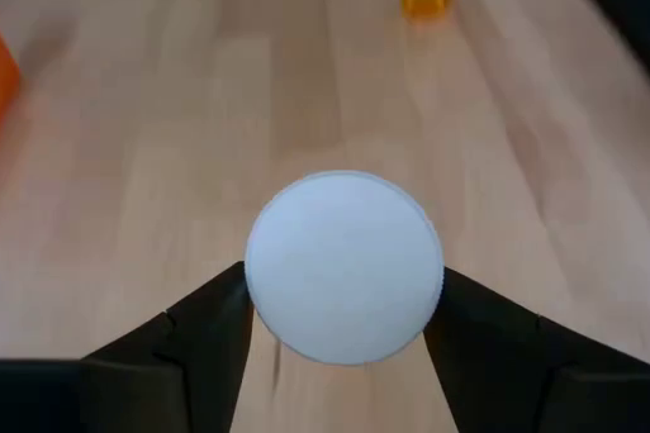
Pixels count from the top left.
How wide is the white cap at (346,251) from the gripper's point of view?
1.8 inches

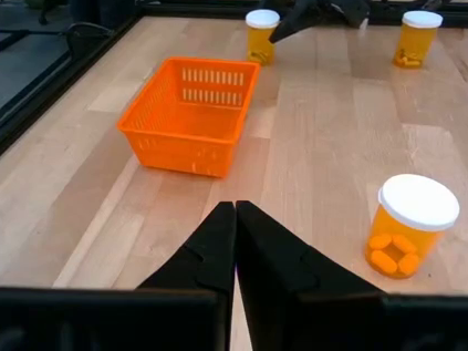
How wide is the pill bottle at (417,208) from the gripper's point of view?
1.7 inches

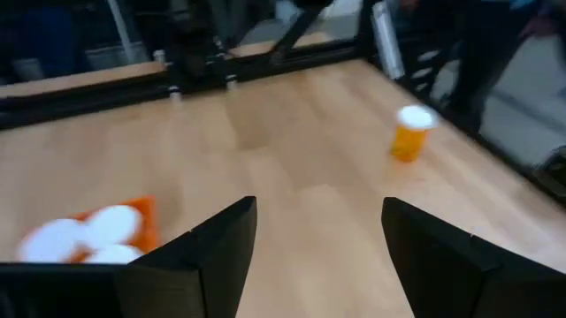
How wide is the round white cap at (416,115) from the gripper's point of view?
1.9 inches

